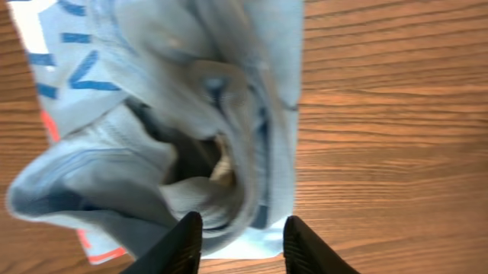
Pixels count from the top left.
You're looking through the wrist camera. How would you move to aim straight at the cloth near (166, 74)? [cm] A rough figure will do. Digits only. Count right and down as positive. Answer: (-5, -4)
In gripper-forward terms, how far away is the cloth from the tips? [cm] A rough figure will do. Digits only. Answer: 9
